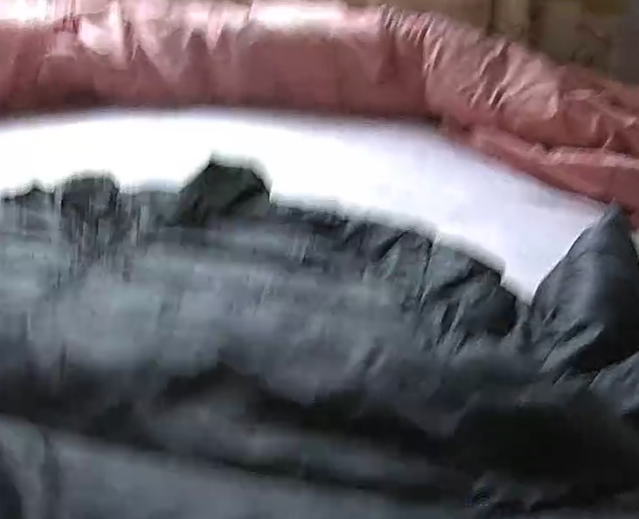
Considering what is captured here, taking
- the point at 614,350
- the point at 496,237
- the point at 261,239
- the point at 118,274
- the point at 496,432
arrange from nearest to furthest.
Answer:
the point at 496,432, the point at 614,350, the point at 118,274, the point at 261,239, the point at 496,237

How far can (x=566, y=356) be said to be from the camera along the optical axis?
0.828 ft

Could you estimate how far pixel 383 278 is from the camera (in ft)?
1.145

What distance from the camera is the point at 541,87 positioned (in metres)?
0.788

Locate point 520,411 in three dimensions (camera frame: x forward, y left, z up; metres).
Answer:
(0.167, -0.068, -0.046)

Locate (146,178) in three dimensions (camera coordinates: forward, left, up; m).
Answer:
(0.555, 0.179, 0.091)

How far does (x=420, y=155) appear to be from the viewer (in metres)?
0.774

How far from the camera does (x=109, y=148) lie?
0.674 meters

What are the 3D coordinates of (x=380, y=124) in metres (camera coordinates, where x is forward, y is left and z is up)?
(0.949, -0.115, 0.244)

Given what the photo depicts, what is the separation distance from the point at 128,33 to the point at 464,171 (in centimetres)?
64.8

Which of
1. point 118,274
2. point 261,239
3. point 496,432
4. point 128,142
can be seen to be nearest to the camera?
point 496,432

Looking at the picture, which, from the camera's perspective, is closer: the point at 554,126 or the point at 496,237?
the point at 496,237

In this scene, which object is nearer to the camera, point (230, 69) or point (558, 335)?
point (558, 335)

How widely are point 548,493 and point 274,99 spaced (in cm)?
86.6

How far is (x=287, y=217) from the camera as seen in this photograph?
15.62 inches

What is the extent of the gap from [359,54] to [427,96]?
0.457 feet

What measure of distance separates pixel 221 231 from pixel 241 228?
0.014 meters

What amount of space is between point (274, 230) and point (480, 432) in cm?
24.9

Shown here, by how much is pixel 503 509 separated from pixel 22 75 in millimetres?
1017

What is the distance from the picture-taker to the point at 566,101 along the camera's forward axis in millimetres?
751

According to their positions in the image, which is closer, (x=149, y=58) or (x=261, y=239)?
(x=261, y=239)

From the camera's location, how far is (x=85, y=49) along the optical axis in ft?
2.877

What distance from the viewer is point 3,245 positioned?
34.3 cm
